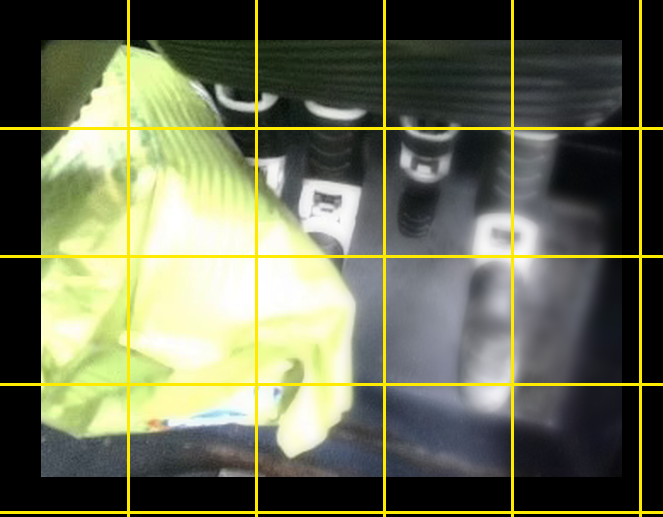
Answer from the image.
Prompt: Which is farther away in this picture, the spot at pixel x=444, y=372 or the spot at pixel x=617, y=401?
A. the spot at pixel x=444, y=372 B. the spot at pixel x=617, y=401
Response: A

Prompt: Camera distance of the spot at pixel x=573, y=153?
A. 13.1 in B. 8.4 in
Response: A

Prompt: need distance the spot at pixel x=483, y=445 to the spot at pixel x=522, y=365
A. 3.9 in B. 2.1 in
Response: B

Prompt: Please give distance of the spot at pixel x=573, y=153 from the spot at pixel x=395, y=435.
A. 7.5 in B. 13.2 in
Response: A

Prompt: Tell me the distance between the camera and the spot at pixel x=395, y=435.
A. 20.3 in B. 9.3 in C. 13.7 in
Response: C

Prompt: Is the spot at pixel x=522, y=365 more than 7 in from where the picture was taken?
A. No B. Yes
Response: B

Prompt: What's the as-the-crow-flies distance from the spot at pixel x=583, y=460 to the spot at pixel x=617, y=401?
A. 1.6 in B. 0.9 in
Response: A

